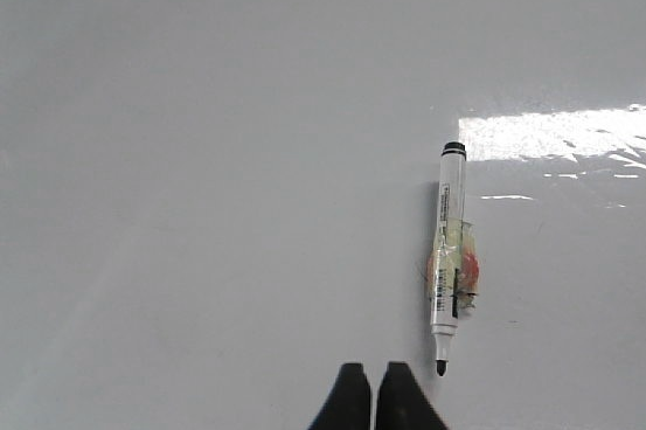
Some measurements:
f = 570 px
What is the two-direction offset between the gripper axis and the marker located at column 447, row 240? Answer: right 4.5 centimetres / down 4.2 centimetres
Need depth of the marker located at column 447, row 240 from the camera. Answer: 32.7 centimetres
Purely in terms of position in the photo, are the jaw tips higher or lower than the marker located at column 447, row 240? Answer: lower
